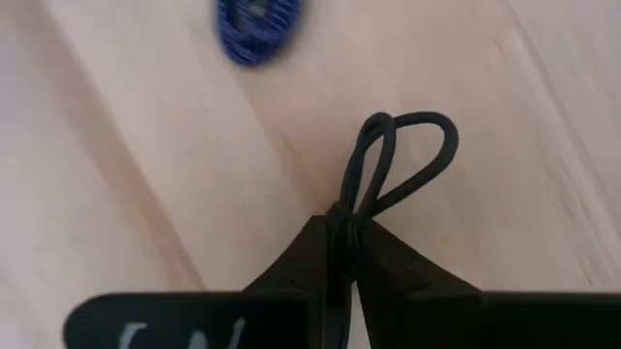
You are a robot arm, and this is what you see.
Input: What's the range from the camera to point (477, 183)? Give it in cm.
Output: 10.8
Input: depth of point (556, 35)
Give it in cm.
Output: 10.3
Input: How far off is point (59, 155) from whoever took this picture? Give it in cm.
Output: 11.0
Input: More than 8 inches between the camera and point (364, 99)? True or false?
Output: false
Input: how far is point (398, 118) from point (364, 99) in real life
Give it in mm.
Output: 13
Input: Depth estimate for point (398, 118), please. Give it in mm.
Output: 104
